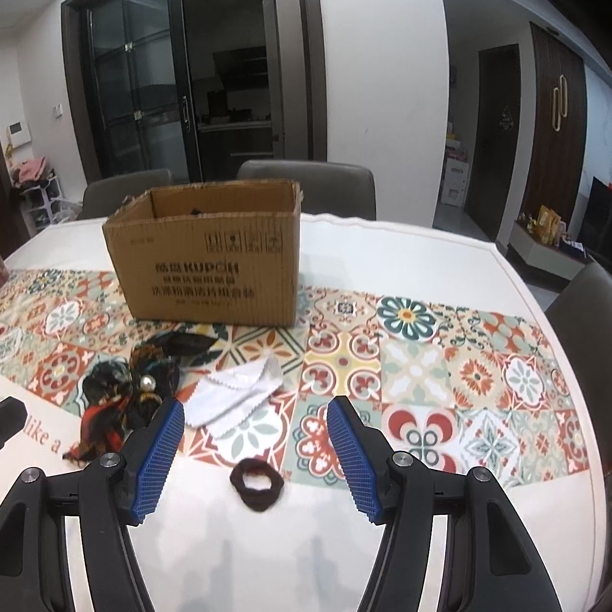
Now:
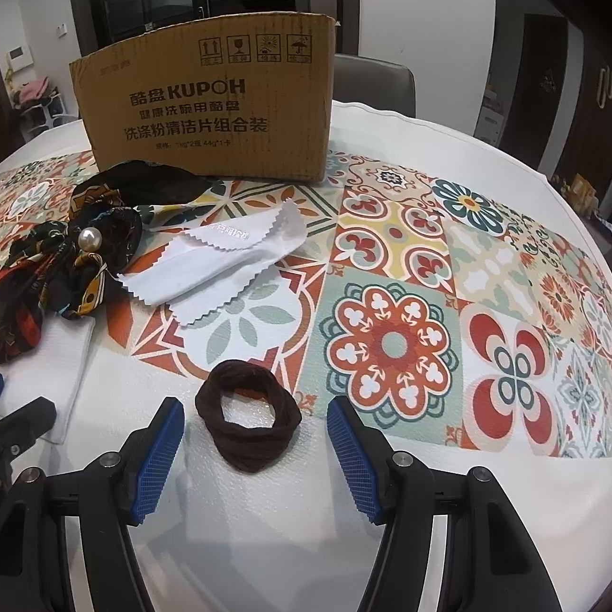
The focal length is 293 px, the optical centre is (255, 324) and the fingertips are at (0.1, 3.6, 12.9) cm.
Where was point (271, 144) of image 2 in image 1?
[258, 304]
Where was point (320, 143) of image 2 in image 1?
[291, 301]
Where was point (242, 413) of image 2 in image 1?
[254, 482]
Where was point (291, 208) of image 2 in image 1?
[273, 360]
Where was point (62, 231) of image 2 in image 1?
[123, 374]
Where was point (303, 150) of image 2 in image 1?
[279, 308]
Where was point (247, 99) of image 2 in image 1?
[240, 276]
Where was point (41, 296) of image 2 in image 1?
[123, 422]
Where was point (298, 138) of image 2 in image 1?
[276, 301]
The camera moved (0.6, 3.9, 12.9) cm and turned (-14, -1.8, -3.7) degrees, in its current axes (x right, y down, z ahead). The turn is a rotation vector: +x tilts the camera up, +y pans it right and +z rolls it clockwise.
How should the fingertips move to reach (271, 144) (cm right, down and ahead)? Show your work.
In image 1: (258, 304)
Lens distortion: too large to triangulate
Estimated depth: about 20.3 cm
Right of the camera: about 1.3 cm
Down from the camera: about -14.5 cm
Offset = (right, down, depth) - fingertips = (1.3, -14.5, 20.3) - (0.1, 3.6, 12.9) = (1.2, -18.1, 7.4) cm
Between the fingers? no
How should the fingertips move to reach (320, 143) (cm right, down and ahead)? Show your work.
In image 1: (291, 301)
Lens distortion: too large to triangulate
Estimated depth: about 19.3 cm
Right of the camera: about 5.1 cm
Down from the camera: about -14.2 cm
Offset = (right, down, depth) - fingertips = (5.1, -14.2, 19.3) - (0.1, 3.6, 12.9) = (5.0, -17.8, 6.4) cm
Between the fingers? no
